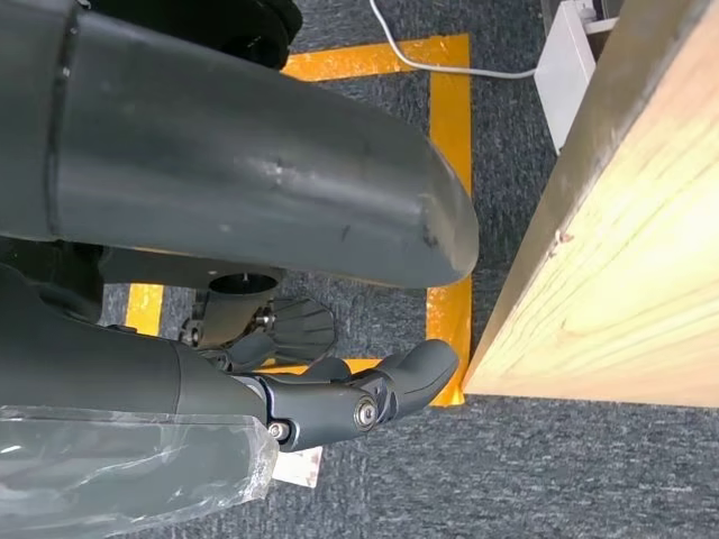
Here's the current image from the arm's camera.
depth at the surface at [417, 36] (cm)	80.0
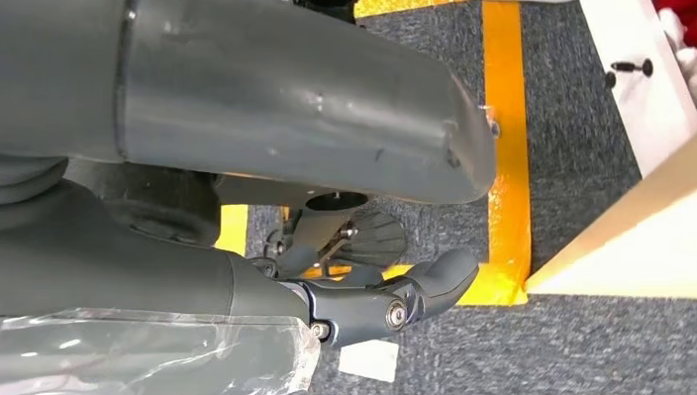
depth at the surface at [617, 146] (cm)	60.8
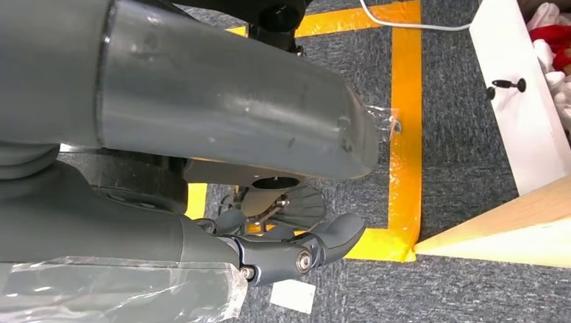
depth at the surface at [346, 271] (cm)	61.4
